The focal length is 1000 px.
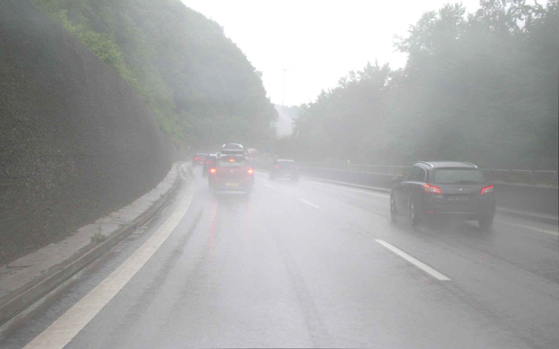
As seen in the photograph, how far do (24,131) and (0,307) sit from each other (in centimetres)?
614

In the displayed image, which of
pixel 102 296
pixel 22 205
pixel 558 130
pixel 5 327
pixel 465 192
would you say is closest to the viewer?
pixel 5 327

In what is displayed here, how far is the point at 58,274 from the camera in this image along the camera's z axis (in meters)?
11.9

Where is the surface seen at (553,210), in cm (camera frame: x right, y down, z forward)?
(711, 102, 2570)

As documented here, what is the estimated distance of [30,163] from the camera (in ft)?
48.4

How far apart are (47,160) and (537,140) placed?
49.6m

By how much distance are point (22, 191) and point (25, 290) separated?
3.44 meters

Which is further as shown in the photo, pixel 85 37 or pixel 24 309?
pixel 85 37

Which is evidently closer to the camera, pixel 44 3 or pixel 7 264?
pixel 7 264

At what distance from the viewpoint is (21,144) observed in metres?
14.7

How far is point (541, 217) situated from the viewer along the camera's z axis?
24.7m

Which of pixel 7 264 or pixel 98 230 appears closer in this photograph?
pixel 7 264

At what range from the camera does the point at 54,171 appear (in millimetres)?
16510

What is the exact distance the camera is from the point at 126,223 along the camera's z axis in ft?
64.6

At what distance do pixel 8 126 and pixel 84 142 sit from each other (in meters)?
6.55

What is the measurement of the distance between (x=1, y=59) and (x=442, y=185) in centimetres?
960

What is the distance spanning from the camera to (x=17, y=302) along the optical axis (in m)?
9.89

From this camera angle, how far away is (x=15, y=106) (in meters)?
14.8

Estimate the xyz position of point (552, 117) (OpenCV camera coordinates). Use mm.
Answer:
(15436, -2982, 56087)

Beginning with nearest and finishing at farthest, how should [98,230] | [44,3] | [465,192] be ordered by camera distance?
[98,230] < [465,192] < [44,3]

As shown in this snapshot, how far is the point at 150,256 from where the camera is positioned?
15129 mm

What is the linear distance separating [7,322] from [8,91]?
20.7ft

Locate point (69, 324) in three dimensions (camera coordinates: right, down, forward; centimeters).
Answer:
(-190, 139, 913)
